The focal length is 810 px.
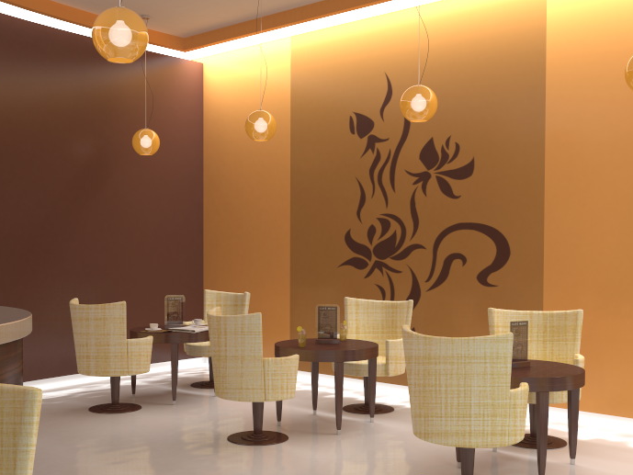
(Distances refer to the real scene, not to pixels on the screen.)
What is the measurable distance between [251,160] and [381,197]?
2.01m

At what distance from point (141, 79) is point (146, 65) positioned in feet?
0.60

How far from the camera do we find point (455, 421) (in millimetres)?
4628

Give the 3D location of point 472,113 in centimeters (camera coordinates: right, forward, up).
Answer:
(146, 770, 116)

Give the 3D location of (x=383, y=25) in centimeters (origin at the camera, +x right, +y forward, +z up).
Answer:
(68, 842, 216)

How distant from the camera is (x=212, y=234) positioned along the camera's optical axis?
1016 centimetres

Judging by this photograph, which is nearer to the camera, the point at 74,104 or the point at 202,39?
the point at 74,104

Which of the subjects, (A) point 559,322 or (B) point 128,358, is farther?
(B) point 128,358

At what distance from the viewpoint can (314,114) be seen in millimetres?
9040

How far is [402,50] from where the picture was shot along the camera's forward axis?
825cm

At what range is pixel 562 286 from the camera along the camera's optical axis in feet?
23.2

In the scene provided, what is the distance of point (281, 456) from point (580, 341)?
2.49 m

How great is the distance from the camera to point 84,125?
896 centimetres

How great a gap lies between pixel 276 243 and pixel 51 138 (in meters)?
2.70

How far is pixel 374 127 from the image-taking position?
27.8 feet

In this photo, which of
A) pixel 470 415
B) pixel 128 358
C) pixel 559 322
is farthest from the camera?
pixel 128 358

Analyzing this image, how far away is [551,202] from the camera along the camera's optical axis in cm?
715

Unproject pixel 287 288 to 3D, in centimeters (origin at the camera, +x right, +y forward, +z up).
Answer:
(-34, 929, -58)

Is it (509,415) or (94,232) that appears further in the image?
(94,232)

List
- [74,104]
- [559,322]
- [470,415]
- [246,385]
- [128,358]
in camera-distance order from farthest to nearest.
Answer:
[74,104] → [128,358] → [559,322] → [246,385] → [470,415]

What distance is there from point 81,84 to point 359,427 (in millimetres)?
4900

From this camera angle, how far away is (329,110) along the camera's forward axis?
29.2 ft

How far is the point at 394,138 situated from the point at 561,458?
3.74m
